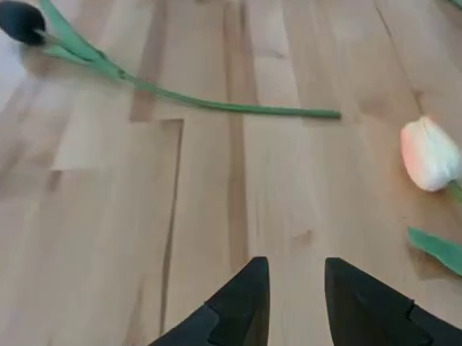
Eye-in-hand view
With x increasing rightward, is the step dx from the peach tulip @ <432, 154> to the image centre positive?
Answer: No.
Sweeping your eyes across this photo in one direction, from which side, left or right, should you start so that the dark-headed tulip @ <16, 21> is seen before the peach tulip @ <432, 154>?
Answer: Left.
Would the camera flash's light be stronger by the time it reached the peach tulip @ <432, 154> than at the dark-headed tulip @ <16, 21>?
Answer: Yes.
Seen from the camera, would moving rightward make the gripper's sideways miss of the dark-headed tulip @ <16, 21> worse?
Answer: Yes.
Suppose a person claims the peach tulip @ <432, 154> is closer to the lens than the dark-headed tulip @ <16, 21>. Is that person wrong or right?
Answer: Right.
